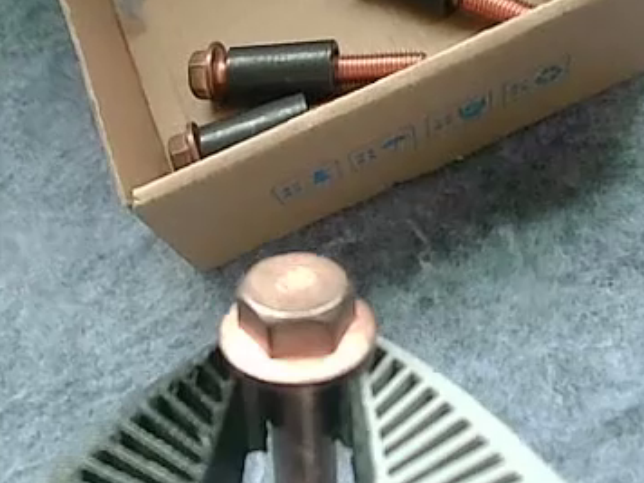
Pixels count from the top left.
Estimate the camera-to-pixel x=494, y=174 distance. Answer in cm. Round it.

24 centimeters

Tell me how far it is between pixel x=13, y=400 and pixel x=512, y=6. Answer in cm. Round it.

19 centimeters

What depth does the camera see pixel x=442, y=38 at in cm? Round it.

26 centimeters

